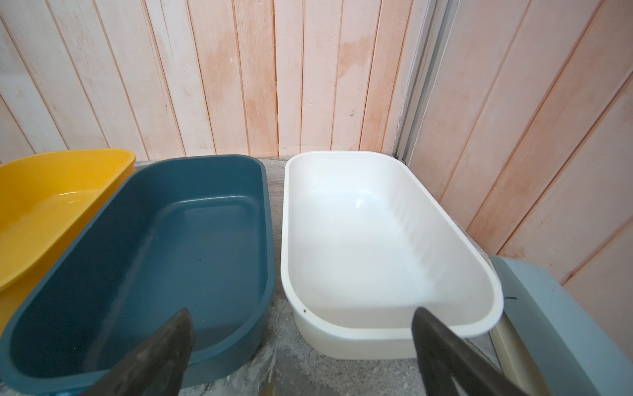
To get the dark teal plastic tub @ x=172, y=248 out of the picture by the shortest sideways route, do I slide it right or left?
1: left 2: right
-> 1
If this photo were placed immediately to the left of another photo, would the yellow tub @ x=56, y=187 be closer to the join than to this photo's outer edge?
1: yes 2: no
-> 2
